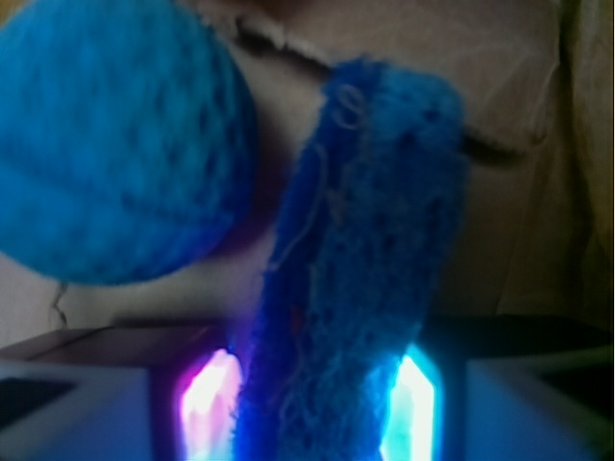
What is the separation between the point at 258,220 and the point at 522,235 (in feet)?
0.189

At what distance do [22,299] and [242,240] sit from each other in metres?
0.052

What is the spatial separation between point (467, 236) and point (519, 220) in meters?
0.013

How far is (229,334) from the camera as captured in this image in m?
0.067

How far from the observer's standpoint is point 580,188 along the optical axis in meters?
0.066

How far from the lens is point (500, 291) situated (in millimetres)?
67

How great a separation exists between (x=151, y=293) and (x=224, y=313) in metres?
0.016

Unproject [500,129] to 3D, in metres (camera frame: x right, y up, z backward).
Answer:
(0.042, 0.021, -0.061)

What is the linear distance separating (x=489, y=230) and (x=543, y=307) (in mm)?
22

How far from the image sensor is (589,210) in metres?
0.066

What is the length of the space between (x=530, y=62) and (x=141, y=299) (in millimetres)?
97

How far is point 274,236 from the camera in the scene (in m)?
0.066

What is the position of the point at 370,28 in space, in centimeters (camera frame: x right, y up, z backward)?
(1.5, 4.1, -6.0)

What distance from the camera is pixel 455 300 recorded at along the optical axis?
67mm

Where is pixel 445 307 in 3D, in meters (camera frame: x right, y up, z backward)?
(0.033, -0.016, -0.067)

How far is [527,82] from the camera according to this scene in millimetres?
62

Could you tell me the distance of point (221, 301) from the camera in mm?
67

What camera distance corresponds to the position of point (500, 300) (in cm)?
6.7
